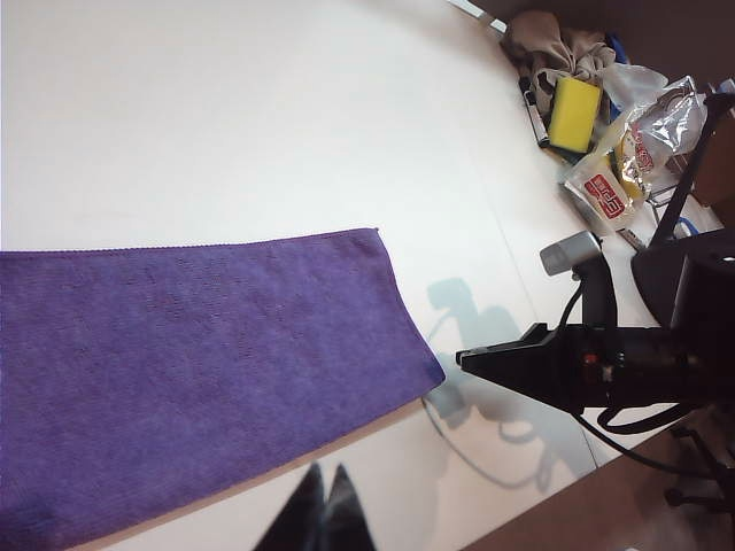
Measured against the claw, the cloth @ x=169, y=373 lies left.
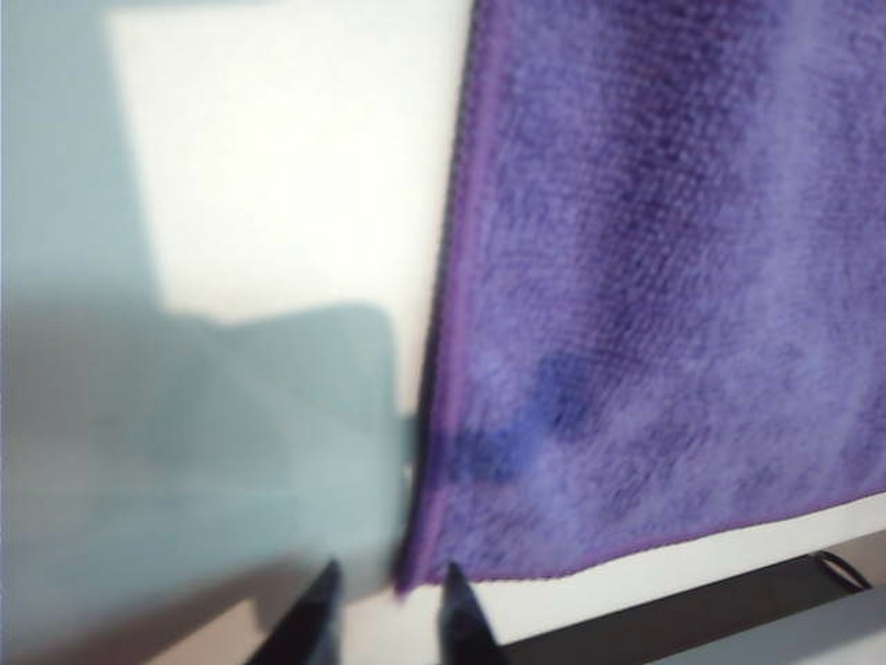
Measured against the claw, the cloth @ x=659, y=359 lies right.
